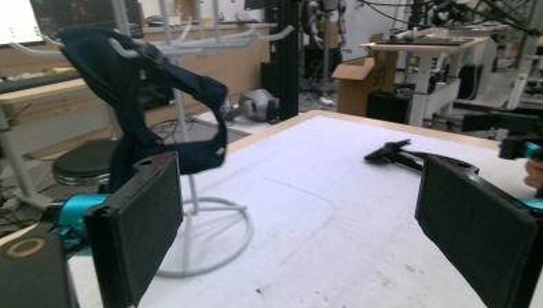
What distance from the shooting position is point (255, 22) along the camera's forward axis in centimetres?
346.4

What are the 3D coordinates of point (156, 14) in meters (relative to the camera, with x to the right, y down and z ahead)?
(-1.119, -1.352, 2.866)

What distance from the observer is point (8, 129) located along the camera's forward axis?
136.5 cm

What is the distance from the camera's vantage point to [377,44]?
200.3 centimetres

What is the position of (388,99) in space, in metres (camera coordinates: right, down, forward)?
(0.846, -0.394, 2.164)

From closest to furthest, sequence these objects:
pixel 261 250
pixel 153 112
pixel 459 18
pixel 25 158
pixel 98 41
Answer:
pixel 98 41 → pixel 261 250 → pixel 459 18 → pixel 25 158 → pixel 153 112

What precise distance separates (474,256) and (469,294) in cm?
24.1

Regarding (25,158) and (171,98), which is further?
(171,98)

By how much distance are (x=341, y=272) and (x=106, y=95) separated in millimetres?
248

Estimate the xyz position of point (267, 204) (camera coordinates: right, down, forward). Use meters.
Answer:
(-0.006, 0.066, 0.395)

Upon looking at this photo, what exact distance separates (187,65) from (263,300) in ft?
9.521

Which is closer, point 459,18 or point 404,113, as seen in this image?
point 459,18

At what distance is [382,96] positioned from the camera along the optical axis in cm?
218.7

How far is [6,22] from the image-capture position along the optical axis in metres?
1.268

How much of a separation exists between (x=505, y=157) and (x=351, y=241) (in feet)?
0.619

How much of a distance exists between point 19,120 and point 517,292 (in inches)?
75.70

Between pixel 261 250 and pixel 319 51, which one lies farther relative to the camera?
pixel 319 51

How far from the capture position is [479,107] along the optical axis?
2.856 metres

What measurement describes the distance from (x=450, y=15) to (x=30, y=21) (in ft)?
6.863

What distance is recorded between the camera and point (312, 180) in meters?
0.450

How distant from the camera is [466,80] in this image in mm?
2947

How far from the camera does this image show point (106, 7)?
165.9 cm

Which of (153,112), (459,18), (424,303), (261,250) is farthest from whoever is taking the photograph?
(153,112)
